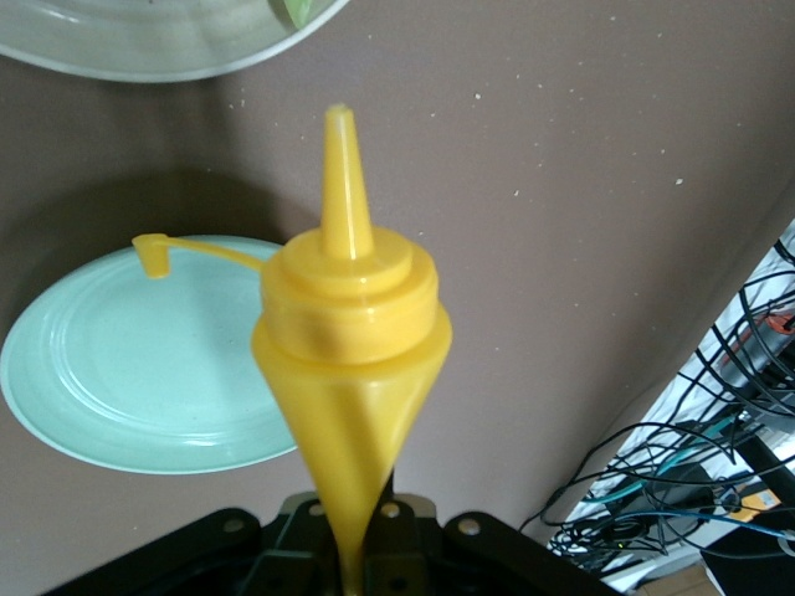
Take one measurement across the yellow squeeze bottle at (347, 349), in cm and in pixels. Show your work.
Physical span ≈ 4.6 cm
Endpoints: (267, 380), (445, 312)
Apparent span = √((445 - 267)² + (380 - 312)²) = 191 px
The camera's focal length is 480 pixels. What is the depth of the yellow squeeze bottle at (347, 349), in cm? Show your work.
Depth = focal length × physical span / apparent span = 480 × 4.6 / 191 = 11.6 cm
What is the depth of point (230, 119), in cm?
21.1
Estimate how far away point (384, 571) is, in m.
0.090
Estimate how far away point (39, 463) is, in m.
0.321
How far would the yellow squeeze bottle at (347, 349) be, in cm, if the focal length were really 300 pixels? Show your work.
Depth = focal length × physical span / apparent span = 300 × 4.6 / 191 = 7.2 cm
